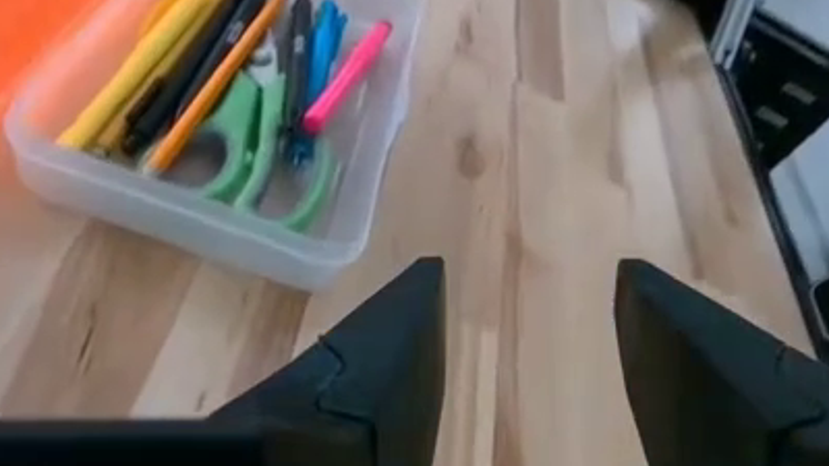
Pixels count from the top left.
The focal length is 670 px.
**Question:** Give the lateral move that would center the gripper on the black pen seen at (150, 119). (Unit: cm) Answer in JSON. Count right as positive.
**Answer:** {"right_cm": -14.8}

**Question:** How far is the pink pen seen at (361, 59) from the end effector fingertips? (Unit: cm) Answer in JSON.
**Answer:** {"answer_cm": 27.2}

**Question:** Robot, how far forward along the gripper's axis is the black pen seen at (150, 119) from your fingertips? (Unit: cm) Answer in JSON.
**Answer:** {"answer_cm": 17.3}

